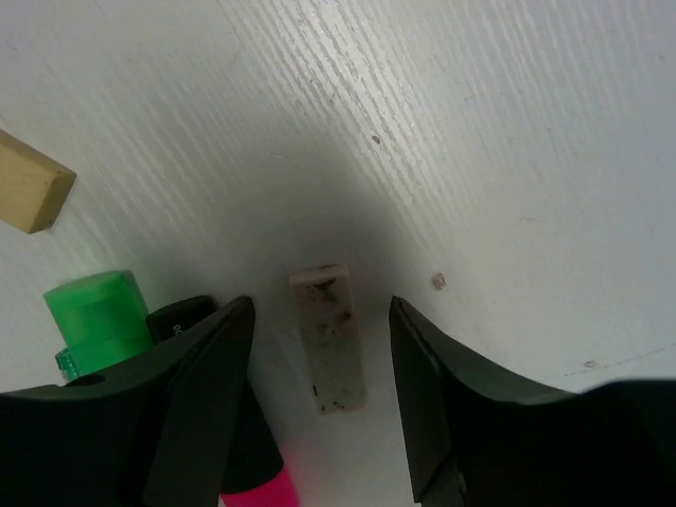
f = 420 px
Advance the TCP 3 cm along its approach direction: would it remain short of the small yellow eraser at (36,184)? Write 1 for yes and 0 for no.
0
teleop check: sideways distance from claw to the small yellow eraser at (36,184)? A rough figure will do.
left: 9 cm
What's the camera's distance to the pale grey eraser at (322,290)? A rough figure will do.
about 14 cm
